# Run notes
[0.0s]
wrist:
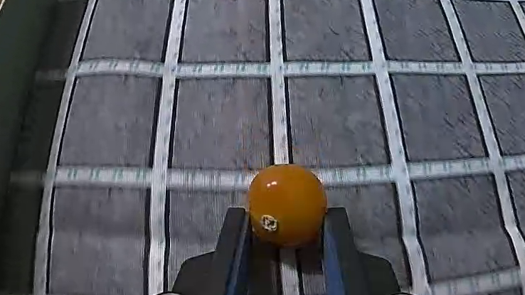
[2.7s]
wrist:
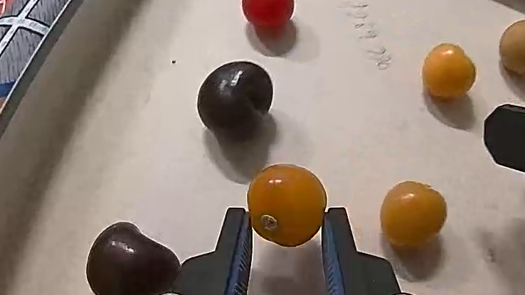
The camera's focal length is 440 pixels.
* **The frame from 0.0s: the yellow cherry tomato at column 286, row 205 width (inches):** 0.9
